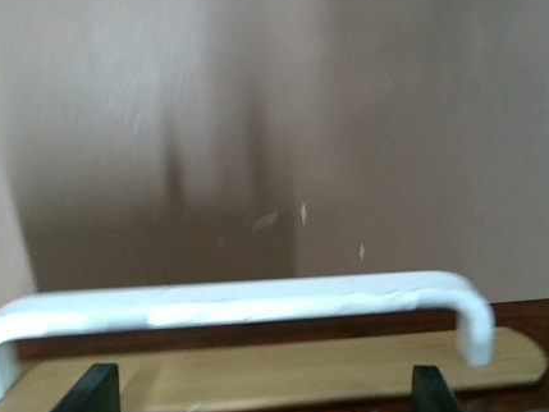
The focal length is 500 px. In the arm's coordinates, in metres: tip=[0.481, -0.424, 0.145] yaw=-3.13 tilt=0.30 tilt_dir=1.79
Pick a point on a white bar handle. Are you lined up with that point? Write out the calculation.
White bar handle: pixel (53, 314)
Spot straight below the gripper: (265, 378)
Error right in the picture ≈ -0.063 m
Error up in the picture ≈ 0.031 m
Picture right, in the arm's axes = (cos(yaw), sin(yaw)) = (cos(-3.13), sin(-3.13)) = (-1.000, -0.012)
Picture up, in the arm's axes = (-sin(yaw), cos(yaw)) = (0.012, -1.000)
Move = error right × picture right + error up × picture up = -0.063 × (-1.000, -0.012) + 0.031 × (0.012, -1.000) = (0.063, -0.030) m
Target = tip + move = (0.481, -0.424) + (0.063, -0.030) = (0.544, -0.454) m
Distance to move = √(0.063² + (-0.030)²) = 0.070 m
Lined up (within 0.02 m)? 0.070 ≥ 0.02, so no
